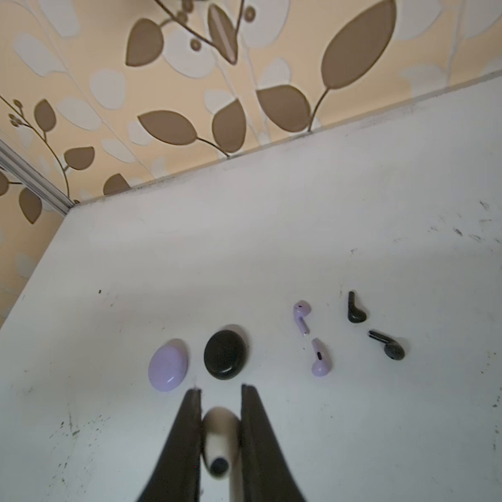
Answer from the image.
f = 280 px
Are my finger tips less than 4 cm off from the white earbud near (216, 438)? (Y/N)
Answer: Y
